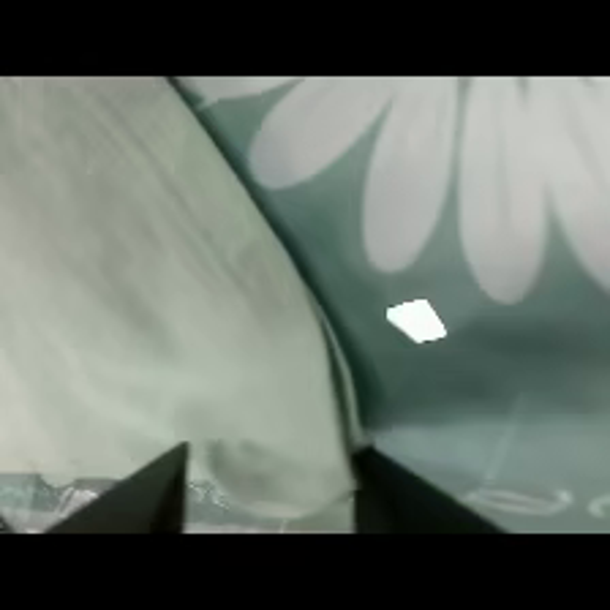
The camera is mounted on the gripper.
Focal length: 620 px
For the surface at (194, 330) and the surface at (83, 113), whose distance to the camera is larger?
Answer:
the surface at (194, 330)
For the surface at (96, 170) and the surface at (573, 262), whose distance to the camera is larger?
Answer:
the surface at (96, 170)
For the surface at (257, 251) and the surface at (480, 183), whose distance to the camera is larger?
Answer:
the surface at (257, 251)
